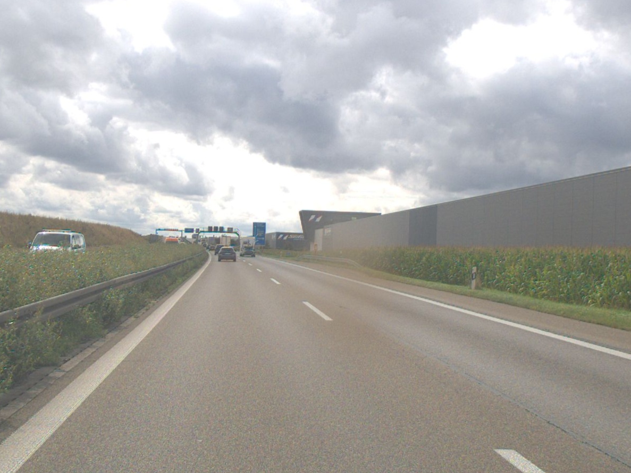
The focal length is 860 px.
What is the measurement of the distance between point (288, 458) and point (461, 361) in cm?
627

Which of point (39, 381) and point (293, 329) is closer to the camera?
point (39, 381)

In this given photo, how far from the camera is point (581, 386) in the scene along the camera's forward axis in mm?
10063

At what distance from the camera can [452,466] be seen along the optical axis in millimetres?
6235

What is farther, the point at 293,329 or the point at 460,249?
the point at 460,249

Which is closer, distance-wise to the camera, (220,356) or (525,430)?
(525,430)

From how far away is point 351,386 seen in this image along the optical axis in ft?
31.9

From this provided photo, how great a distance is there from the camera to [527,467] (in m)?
6.29

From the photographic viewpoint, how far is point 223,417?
7817mm

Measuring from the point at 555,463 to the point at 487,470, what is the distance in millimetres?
685

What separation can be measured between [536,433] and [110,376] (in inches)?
199

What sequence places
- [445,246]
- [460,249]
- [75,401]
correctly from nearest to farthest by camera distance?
[75,401], [460,249], [445,246]

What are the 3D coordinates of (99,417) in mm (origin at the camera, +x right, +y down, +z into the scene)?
(-1956, 1567, 7636)

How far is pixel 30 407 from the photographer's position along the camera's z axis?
8174mm

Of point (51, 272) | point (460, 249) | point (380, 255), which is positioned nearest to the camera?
point (51, 272)

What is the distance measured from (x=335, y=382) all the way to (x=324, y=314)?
32.8 feet

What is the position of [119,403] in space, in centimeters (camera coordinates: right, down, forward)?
(-195, 158, 840)

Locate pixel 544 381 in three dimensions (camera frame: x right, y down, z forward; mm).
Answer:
(2698, 1638, 10378)

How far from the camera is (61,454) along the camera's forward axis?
6322mm

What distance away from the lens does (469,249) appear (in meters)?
51.7

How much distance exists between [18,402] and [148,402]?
1334 millimetres

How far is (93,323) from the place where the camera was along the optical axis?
14.5 metres

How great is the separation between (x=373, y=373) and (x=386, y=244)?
60.4m
